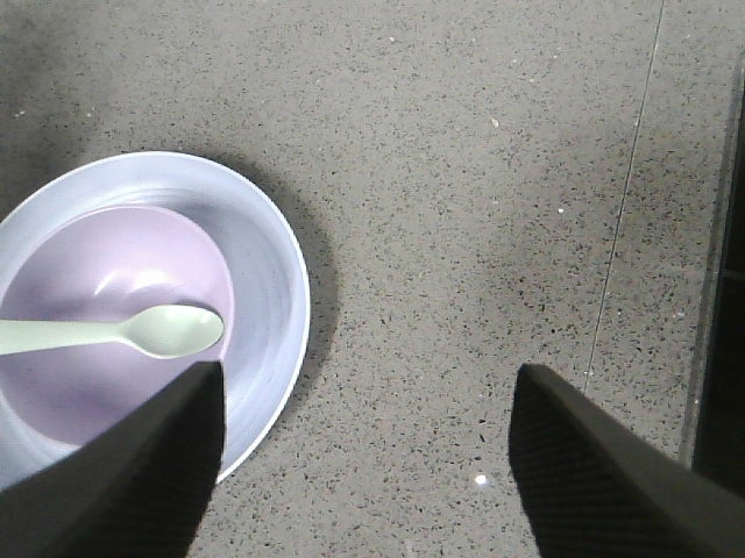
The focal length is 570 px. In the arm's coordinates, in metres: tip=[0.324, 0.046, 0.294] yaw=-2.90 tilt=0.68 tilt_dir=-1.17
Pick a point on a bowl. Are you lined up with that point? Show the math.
Bowl: at (122, 260)
Where the gripper would land if lowered straight down: (411, 425)
Gap right in the picture ≈ -0.186 m
Gap up in the picture ≈ 0.101 m
Picture right, in the arm's axes = (cos(yaw), sin(yaw)) = (cos(-2.90), sin(-2.90)) = (-0.971, -0.239)
Picture up, in the arm's axes = (-sin(yaw), cos(yaw)) = (0.239, -0.971)
Move = gap right * picture right + gap up * picture up = -0.186 * (-0.971, -0.239) + 0.101 * (0.239, -0.971) = (0.205, -0.054) m
Goal = tip + move = (0.324, 0.046) + (0.205, -0.054) = (0.529, -0.008) m
Length of the move = sqrt(0.205^2 + (-0.054)^2) = 0.212 m
Lined up (within 0.02 m)? 0.212 >= 0.02, so no
